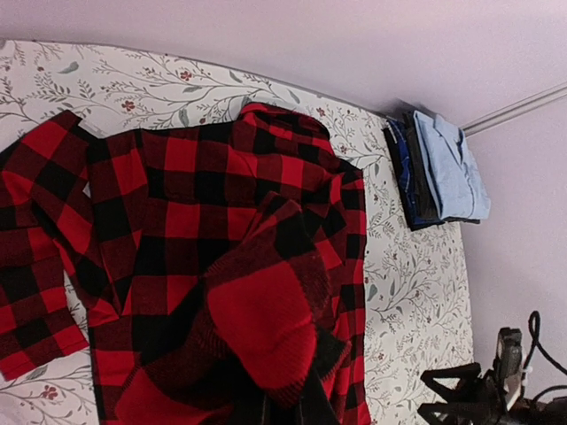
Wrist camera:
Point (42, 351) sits 19.3 centimeters from the camera.
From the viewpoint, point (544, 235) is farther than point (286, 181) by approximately 18.9 centimeters.
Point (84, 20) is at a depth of 26.1 centimeters.
